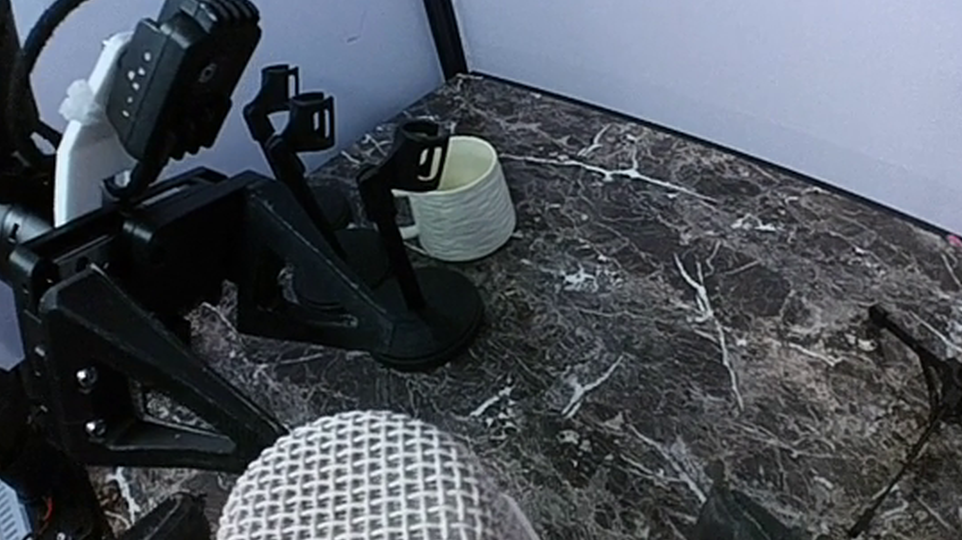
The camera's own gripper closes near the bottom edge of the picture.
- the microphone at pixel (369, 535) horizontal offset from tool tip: left by 1.1 centimeters
